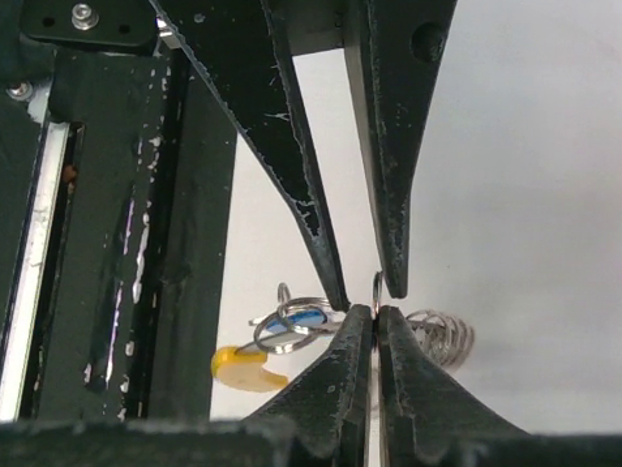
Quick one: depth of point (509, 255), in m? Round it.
approx. 0.31 m

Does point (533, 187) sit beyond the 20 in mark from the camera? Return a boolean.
false

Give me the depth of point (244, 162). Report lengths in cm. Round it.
approx. 32 cm

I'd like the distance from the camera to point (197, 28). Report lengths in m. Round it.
approx. 0.11 m

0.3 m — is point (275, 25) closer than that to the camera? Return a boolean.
true

